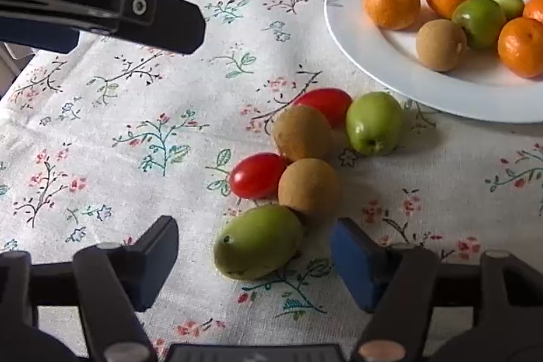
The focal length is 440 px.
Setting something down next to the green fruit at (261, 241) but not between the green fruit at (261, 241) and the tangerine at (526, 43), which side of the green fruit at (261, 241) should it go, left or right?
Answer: Left
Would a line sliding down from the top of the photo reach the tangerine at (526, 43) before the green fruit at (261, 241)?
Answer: Yes
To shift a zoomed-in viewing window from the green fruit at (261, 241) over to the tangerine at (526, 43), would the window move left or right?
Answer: Right
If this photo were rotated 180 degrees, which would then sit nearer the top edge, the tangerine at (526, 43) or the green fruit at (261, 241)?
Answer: The green fruit
